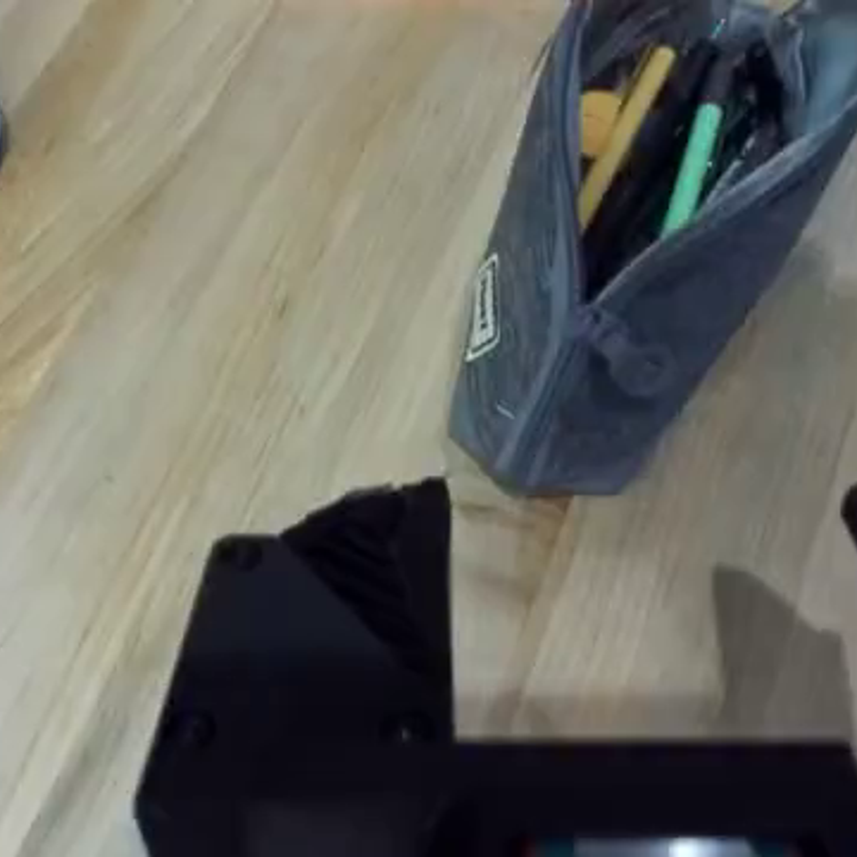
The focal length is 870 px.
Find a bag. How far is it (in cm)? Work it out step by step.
Location: (651, 313)
Opposite edges: (520, 145), (767, 284)
Size in the image = √((767 - 520)² + (284 - 145)²) = 283 px
Actual size ≈ 10.2 cm
Distance = focal length × actual size / size in the image = 870 × 10.2 / 283 = 31.4 cm
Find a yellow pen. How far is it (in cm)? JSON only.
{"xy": [627, 120], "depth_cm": 35.1}
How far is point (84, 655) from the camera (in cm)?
33.2
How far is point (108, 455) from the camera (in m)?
0.359
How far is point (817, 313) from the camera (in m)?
0.363
